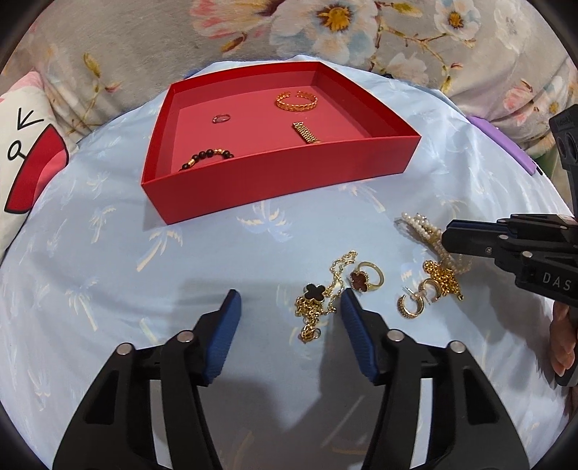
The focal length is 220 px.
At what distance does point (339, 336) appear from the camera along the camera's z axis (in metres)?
0.112

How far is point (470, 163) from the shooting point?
0.226 metres

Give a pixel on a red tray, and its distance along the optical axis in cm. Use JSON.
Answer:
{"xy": [282, 180], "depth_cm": 16.7}

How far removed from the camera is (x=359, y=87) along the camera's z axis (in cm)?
22.5

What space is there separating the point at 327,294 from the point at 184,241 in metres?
0.109

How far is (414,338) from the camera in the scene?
4.22 inches

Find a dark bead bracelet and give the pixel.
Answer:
(205, 159)

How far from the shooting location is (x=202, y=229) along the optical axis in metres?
0.161

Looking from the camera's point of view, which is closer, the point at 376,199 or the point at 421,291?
the point at 421,291

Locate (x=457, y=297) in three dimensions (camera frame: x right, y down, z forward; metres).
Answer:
(0.121, 0.045, 0.121)

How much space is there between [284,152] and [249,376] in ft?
0.457

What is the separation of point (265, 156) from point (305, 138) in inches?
4.16

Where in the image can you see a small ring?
[220, 118]

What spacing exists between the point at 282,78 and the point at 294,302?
33.9 cm

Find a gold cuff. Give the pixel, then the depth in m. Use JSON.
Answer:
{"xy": [296, 101], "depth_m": 0.285}

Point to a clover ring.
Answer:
[365,278]

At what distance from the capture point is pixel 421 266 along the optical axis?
139 mm

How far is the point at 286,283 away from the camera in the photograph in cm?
13.3

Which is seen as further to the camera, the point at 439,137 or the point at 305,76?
the point at 305,76

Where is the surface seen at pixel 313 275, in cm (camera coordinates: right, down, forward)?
(1.5, 2.6, 13.7)

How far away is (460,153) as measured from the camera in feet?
0.820

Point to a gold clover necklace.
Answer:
(318, 296)

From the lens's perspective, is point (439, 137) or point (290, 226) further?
point (439, 137)
